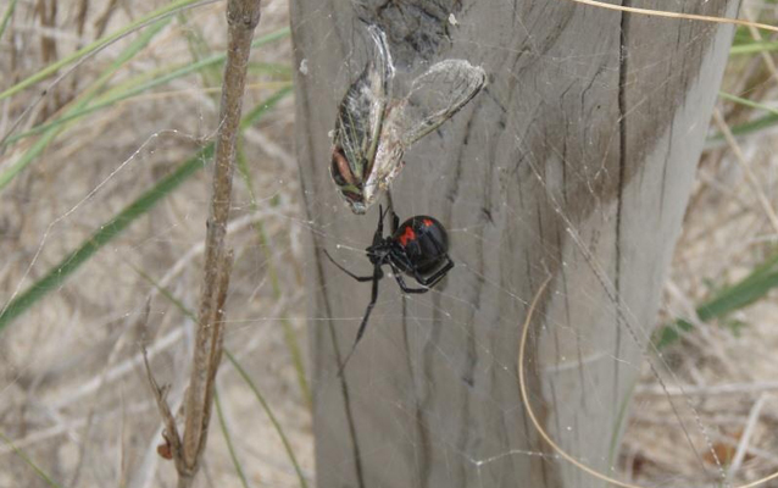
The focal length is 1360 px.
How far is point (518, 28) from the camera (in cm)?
20.4
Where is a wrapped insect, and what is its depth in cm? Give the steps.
Location: (392, 121)
Edge pixels: (335, 184), (448, 60)
Apparent size = √((448 − 335)² + (184 − 60)²) = 168 px
Physical size ≈ 2.7 cm
Depth = focal length × physical size / apparent size = 1360 × 2.7 / 168 = 21.9 cm
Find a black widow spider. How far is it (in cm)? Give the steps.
Location: (404, 258)
Edge pixels: (340, 371), (437, 221)
Apparent size = √((437 − 340)² + (371 − 221)²) = 179 px
Physical size ≈ 3.1 cm
Depth = focal length × physical size / apparent size = 1360 × 3.1 / 179 = 23.6 cm
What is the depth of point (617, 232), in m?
0.238
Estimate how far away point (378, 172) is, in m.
0.222
